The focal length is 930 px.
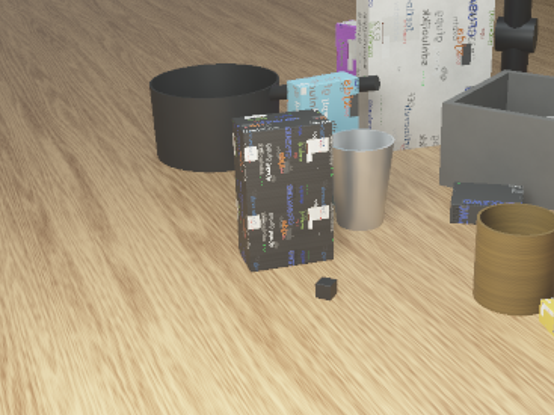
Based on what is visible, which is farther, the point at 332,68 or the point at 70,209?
the point at 332,68

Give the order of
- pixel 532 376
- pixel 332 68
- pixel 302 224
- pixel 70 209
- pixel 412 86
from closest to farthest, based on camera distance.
pixel 532 376
pixel 302 224
pixel 70 209
pixel 412 86
pixel 332 68

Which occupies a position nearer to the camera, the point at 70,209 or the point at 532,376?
the point at 532,376

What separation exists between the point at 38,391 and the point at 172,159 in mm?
588

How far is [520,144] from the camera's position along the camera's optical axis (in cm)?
121.2

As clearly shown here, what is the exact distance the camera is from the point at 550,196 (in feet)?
3.98

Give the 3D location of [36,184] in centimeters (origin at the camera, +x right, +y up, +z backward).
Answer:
(-35.1, 3.3, -136.0)

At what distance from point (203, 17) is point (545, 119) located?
4.653ft

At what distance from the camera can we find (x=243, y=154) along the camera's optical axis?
3.370ft

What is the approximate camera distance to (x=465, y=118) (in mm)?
1248

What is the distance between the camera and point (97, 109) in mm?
1701

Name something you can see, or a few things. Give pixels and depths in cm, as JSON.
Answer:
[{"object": "pot", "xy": [209, 121], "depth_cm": 135.0}]

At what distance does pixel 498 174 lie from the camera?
124.6 cm

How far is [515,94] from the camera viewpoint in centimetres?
139.8

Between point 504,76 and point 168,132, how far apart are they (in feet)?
1.67

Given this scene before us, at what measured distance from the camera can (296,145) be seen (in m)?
1.03

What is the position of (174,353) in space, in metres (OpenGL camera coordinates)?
(-0.102, -0.145, -0.923)

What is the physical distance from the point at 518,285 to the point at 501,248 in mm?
44
